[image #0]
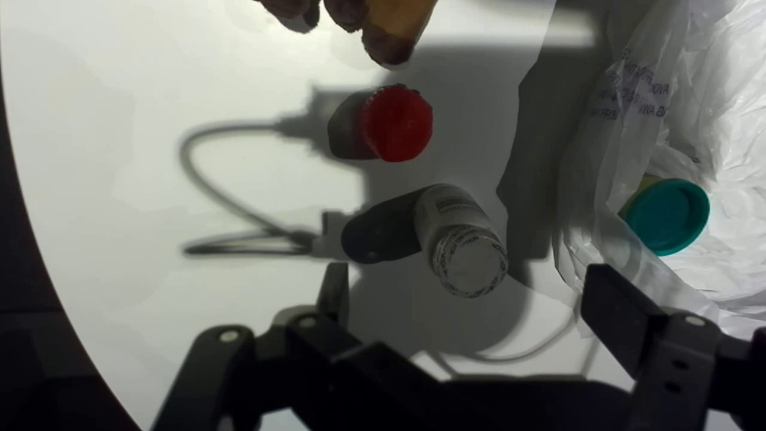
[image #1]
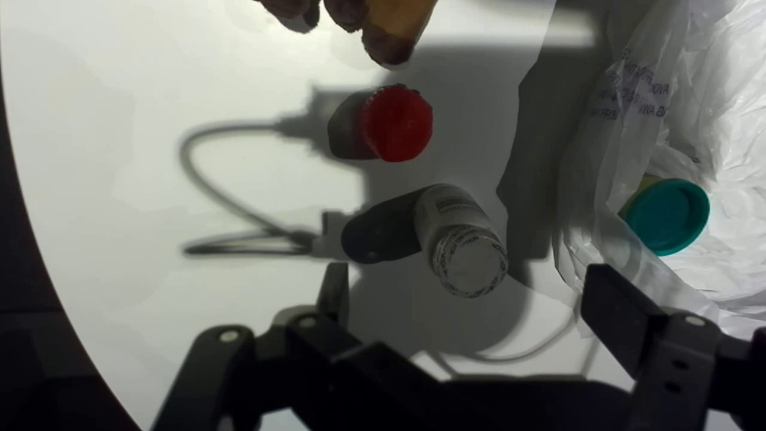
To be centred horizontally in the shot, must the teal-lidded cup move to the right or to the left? left
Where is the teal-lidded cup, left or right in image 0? right
